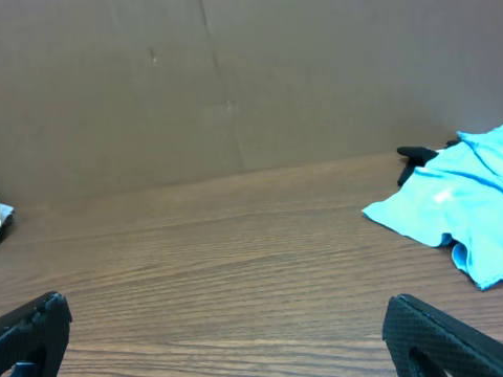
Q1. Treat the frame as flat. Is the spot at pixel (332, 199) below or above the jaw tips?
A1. Above.

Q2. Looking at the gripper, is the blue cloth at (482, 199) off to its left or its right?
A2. Right.

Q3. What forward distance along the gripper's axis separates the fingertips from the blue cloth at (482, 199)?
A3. Around 10.6 in.

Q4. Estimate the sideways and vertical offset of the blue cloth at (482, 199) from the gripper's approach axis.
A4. Right 11.3 in and down 3.9 in.

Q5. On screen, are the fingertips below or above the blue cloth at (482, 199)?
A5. Below.

